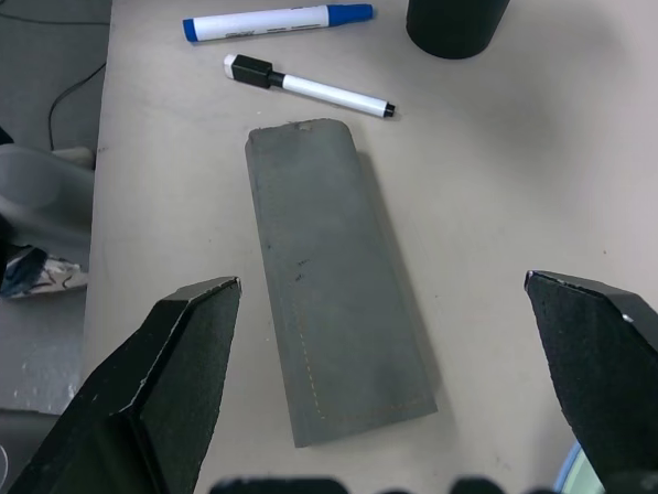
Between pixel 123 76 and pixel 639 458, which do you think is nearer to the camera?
pixel 639 458

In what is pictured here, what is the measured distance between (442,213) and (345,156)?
0.061 meters

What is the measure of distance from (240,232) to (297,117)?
0.282 feet

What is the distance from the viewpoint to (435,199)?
24.1 centimetres

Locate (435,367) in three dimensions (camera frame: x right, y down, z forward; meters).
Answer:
(0.049, 0.056, 0.201)

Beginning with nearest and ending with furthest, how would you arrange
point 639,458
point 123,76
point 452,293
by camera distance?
point 639,458
point 452,293
point 123,76

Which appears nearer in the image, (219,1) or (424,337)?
(424,337)

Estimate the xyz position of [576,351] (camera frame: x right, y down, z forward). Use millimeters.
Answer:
(47, 20, 82)

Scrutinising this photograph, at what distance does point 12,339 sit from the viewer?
871 mm

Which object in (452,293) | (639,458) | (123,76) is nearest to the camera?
(639,458)

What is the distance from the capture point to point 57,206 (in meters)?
0.393

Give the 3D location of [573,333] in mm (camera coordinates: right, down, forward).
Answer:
(47, 17, 83)

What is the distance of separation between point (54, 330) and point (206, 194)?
82.6 cm

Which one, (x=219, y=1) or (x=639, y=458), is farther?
(x=219, y=1)

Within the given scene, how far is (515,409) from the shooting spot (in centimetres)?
19.5

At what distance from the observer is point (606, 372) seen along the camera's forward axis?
0.074m

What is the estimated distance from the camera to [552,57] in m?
0.296

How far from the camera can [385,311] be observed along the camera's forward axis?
19.6 centimetres

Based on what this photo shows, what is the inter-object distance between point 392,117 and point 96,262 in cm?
18.8

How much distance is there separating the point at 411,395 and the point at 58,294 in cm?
94.5

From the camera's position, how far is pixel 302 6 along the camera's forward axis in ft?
1.032

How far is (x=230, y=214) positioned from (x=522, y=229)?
0.159m

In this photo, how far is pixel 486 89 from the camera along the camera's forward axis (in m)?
0.279
